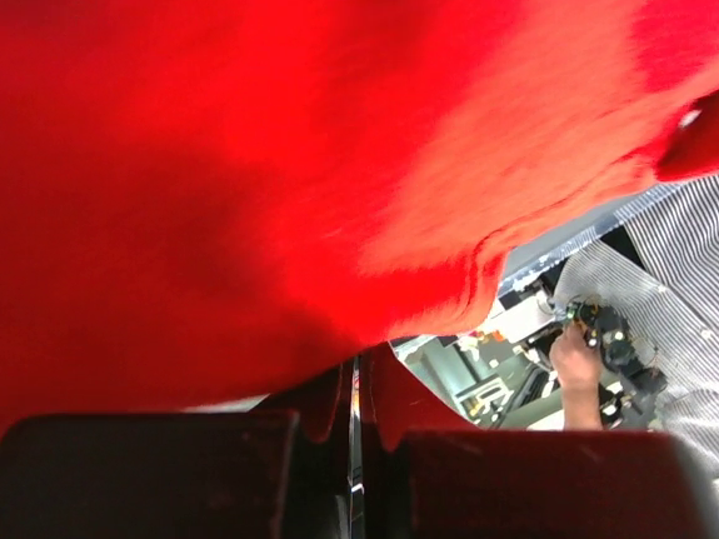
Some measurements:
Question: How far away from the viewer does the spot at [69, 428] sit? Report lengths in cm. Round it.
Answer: About 3 cm

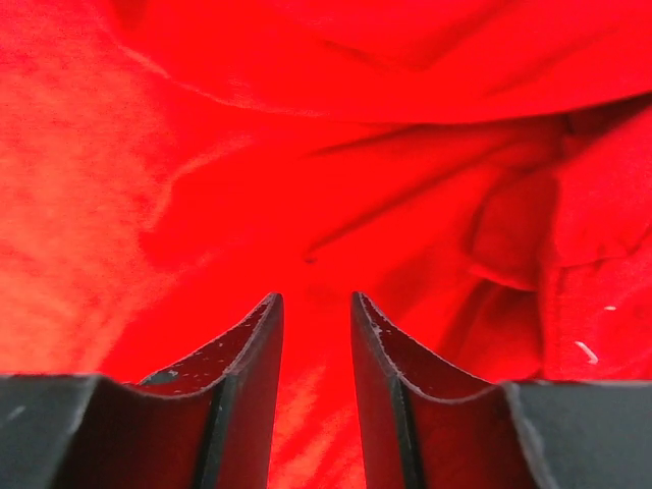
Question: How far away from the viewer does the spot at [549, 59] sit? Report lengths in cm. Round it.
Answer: About 11 cm

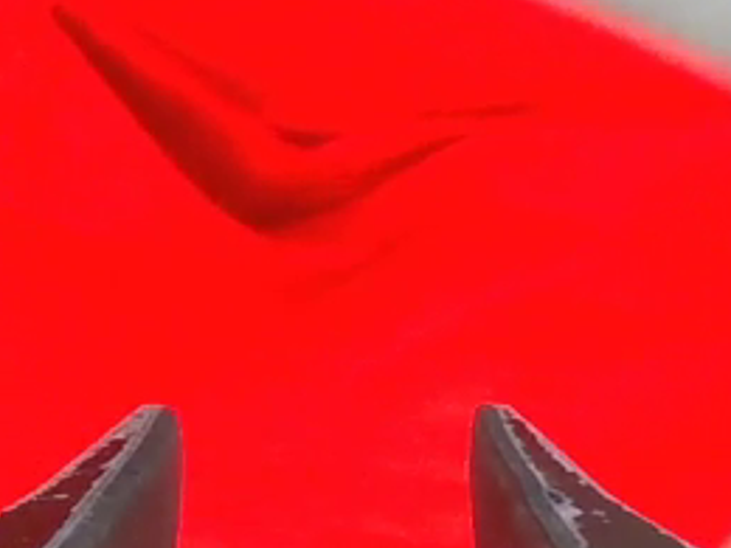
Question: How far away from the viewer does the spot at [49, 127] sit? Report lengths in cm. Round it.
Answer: About 25 cm

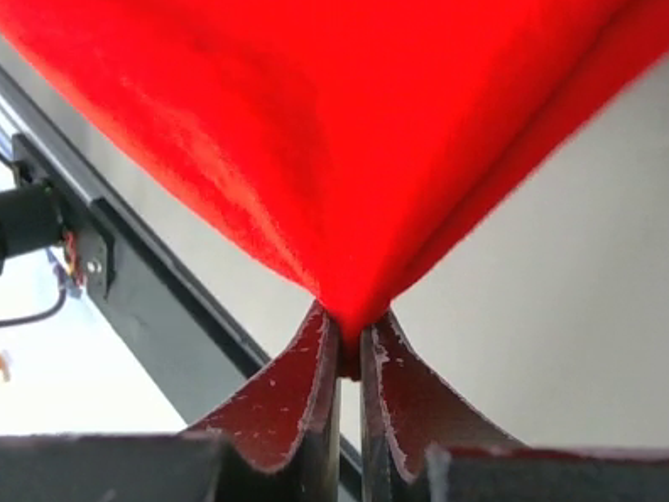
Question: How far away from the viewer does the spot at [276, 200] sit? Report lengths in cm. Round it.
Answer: About 16 cm

